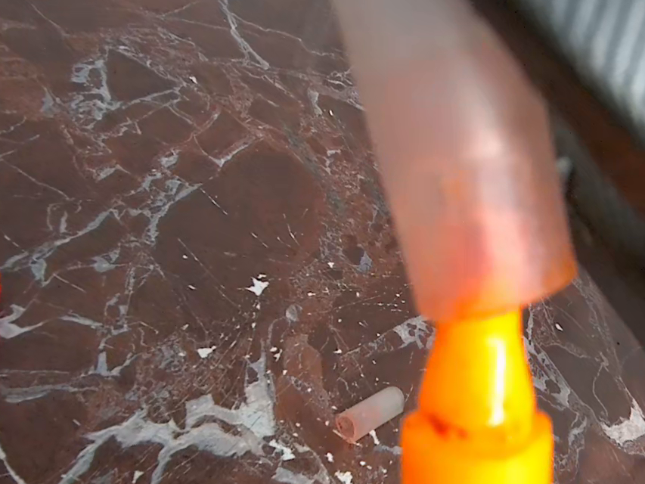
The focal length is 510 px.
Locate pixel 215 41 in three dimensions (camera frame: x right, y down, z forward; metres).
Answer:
(-0.071, -0.137, 0.447)

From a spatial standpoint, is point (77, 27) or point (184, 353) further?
point (77, 27)

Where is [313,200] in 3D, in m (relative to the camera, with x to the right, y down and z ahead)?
(-0.002, -0.025, 0.371)

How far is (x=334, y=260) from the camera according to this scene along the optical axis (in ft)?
1.119

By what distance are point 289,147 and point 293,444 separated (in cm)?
21.2

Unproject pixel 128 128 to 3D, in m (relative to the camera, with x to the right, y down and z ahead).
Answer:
(-0.103, -0.057, 0.350)

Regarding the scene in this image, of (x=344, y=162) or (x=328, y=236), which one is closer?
(x=328, y=236)

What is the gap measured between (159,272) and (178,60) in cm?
17.8

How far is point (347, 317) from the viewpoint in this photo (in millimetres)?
313

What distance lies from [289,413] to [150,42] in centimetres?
26.9

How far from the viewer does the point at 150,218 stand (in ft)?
1.019

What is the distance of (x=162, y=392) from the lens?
0.247m

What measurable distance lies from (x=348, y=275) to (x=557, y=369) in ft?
0.566

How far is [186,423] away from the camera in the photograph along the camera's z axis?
9.48 inches

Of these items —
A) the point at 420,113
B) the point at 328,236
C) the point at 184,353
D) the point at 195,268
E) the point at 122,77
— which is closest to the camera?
the point at 420,113

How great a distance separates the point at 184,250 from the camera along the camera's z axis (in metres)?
0.303

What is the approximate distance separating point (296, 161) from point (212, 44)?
0.373ft

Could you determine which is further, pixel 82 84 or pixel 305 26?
pixel 305 26

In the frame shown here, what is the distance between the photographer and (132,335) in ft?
0.858

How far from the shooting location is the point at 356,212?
0.380 meters

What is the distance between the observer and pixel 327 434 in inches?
10.12

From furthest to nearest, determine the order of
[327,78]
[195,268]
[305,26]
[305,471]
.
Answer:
1. [305,26]
2. [327,78]
3. [195,268]
4. [305,471]
